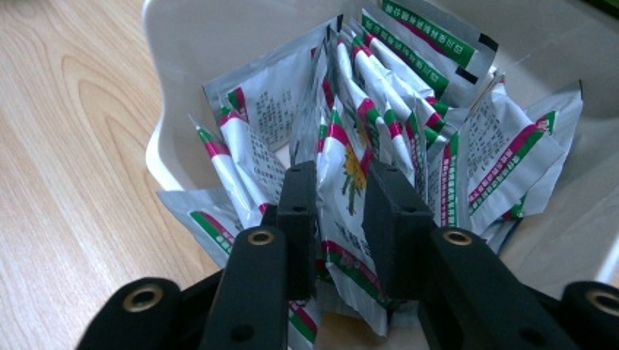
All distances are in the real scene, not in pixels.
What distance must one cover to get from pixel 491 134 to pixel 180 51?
4.62 inches

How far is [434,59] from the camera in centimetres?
14.7

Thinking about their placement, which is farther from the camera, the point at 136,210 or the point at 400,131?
the point at 136,210

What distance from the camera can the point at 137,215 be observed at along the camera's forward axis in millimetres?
174

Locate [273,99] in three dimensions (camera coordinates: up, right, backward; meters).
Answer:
(0.038, -0.018, -0.162)

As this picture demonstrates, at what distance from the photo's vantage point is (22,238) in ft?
0.524

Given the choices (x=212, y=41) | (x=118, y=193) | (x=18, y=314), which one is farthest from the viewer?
(x=118, y=193)

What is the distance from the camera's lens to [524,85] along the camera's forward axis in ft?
0.481

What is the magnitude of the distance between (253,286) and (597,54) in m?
0.153

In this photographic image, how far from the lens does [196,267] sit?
16.4cm

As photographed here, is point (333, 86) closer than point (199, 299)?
No

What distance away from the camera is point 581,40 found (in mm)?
124

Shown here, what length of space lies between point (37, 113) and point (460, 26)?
247mm

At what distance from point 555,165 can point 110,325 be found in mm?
130

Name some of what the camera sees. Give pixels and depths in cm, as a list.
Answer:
- open white tin (183, 44): 11.3 cm

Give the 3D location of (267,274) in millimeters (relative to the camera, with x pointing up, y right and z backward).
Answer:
(-19, -8, -60)

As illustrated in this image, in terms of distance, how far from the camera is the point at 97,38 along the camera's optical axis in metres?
0.237

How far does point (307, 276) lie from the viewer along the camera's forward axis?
0.263 feet
